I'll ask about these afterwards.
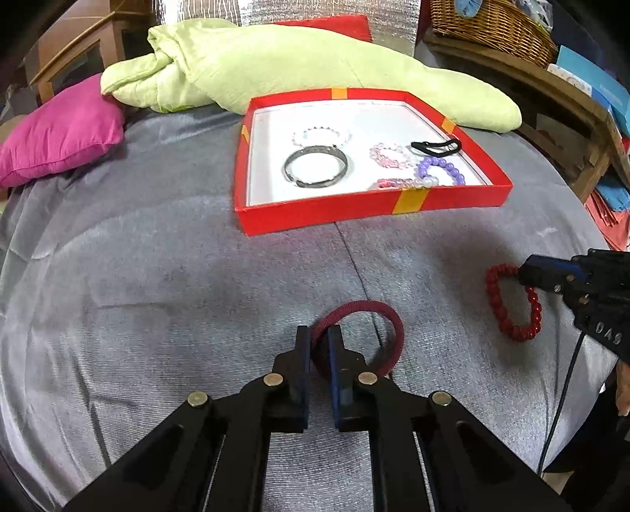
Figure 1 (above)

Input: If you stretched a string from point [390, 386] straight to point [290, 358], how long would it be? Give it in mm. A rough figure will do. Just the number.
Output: 42
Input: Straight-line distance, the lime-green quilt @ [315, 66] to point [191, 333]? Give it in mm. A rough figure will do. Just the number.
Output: 387
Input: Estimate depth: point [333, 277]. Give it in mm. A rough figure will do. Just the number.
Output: 154
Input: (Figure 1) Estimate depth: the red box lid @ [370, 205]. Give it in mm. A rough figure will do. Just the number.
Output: 175
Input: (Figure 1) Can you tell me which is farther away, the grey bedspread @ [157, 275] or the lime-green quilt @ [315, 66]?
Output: lime-green quilt
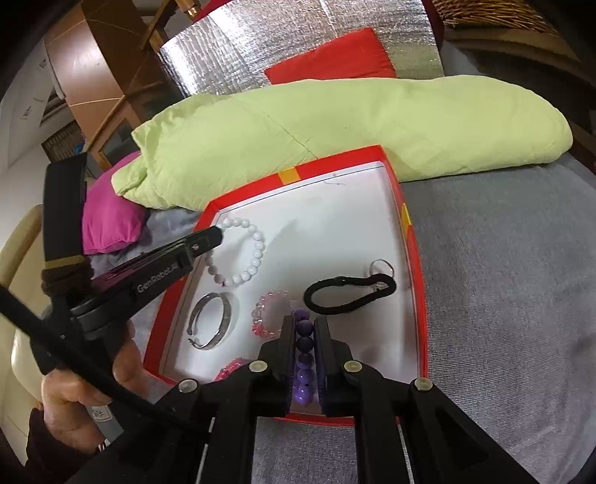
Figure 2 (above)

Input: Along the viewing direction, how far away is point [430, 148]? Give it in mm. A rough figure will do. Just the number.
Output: 207
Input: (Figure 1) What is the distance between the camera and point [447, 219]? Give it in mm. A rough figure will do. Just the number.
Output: 185
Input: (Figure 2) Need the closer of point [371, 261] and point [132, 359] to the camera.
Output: point [132, 359]
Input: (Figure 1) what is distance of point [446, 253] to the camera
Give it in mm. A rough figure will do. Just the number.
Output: 164
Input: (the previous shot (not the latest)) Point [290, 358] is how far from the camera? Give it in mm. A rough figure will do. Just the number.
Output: 94
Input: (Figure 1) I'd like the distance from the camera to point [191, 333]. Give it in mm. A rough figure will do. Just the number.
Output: 129
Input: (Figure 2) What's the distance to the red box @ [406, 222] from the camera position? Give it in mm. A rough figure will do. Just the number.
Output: 158
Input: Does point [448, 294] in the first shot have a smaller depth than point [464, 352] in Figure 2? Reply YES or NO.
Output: NO
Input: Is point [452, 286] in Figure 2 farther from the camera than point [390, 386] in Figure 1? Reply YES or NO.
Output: YES
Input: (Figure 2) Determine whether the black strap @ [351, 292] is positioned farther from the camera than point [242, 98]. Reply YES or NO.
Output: NO
